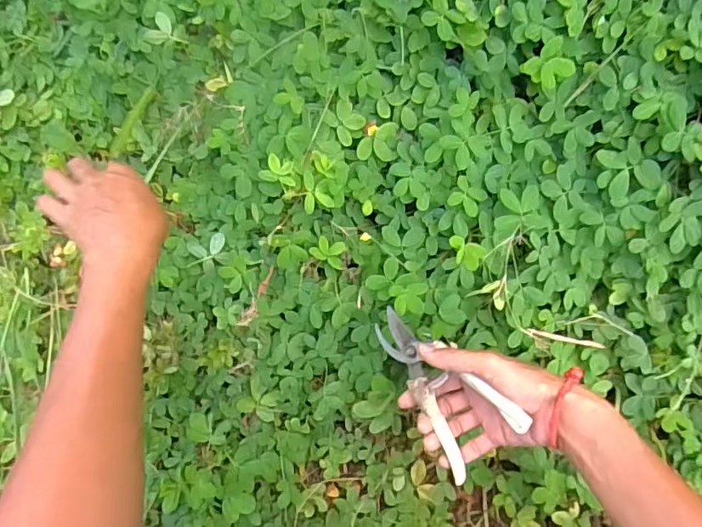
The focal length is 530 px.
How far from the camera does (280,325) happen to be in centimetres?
57.9

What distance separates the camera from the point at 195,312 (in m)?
0.613

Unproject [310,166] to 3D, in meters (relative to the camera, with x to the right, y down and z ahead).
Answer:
(-0.043, -0.103, 0.559)

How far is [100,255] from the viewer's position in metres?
0.361

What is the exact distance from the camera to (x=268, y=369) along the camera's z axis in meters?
0.583

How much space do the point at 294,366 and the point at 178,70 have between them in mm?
369

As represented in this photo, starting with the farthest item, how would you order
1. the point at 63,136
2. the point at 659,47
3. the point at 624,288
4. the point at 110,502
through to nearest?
1. the point at 63,136
2. the point at 624,288
3. the point at 659,47
4. the point at 110,502

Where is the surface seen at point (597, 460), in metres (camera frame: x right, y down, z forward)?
(0.177, 0.141, 0.379)

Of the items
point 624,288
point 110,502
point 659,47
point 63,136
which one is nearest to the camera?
point 110,502

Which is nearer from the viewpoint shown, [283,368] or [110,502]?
[110,502]

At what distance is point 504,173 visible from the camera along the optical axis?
0.548m

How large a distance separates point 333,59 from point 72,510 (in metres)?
0.470

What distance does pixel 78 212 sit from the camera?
1.319ft

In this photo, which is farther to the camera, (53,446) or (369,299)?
(369,299)

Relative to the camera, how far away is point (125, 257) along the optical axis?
0.358 metres

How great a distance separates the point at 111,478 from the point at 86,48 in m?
0.529

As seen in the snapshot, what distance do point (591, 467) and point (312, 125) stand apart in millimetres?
412

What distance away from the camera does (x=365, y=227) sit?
59.7 centimetres

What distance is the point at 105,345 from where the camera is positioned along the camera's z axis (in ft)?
1.056

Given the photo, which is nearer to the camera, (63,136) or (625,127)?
(625,127)

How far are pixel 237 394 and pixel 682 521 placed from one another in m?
0.414

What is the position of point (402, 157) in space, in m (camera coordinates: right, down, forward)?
(0.055, -0.112, 0.561)

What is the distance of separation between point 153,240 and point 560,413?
0.327 m
